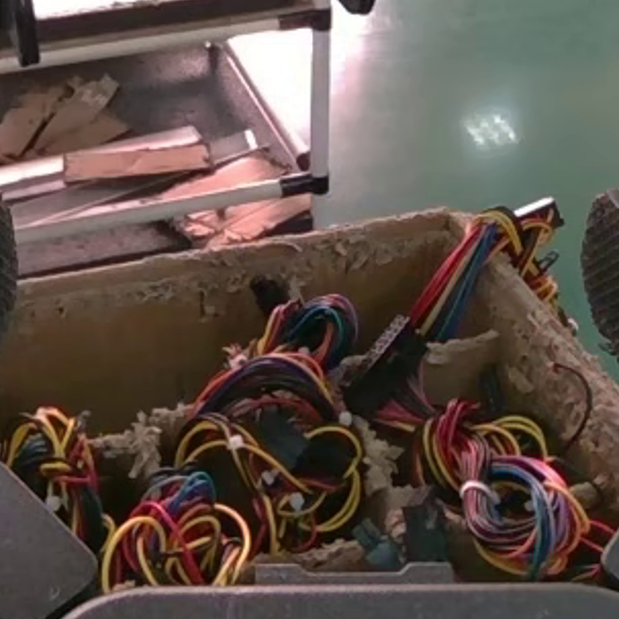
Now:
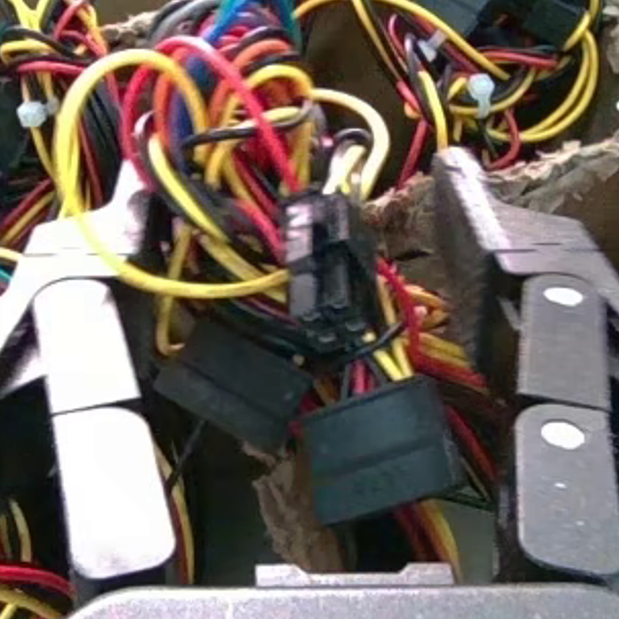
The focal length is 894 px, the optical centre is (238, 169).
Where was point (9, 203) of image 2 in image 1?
hidden
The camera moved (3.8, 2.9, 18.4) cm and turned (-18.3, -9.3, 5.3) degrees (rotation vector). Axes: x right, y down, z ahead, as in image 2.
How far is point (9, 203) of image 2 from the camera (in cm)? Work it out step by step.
Same point in image 1: hidden, so can't triangulate
Depth ≈ 20.3 cm
